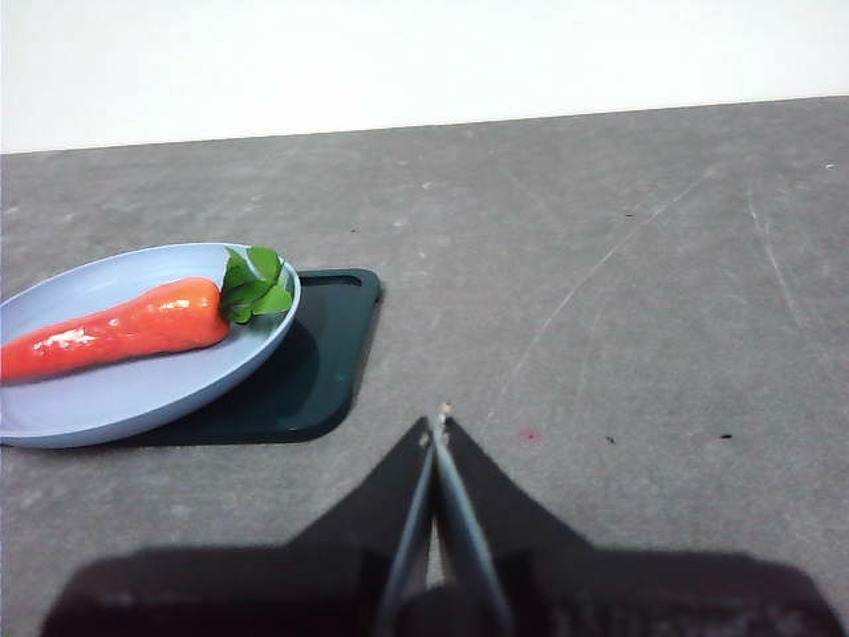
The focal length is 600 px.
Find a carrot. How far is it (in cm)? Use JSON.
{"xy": [181, 315], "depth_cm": 34.1}
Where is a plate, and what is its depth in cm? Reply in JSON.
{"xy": [93, 405], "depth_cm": 32.6}
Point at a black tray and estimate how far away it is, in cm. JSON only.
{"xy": [299, 394], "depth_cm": 32.4}
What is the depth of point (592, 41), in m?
0.678
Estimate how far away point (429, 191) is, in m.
0.559
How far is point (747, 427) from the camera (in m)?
0.283
